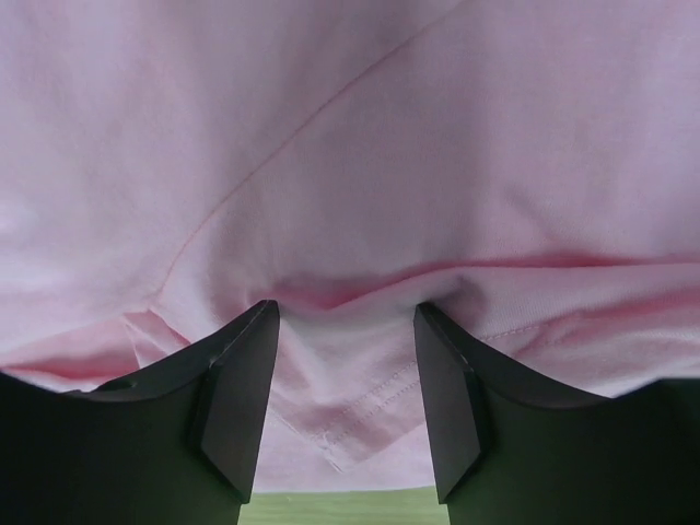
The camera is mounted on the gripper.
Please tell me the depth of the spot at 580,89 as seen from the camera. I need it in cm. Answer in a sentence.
Judging by eye, the spot at 580,89 is 10.7cm from the camera.
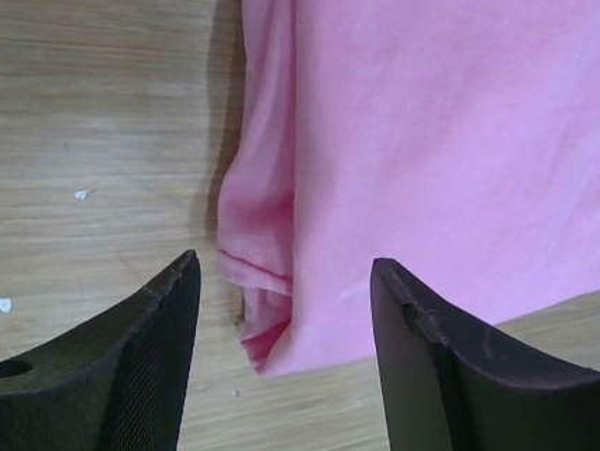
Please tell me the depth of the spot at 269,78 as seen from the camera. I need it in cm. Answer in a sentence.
Judging by eye, the spot at 269,78 is 17.3cm from the camera.
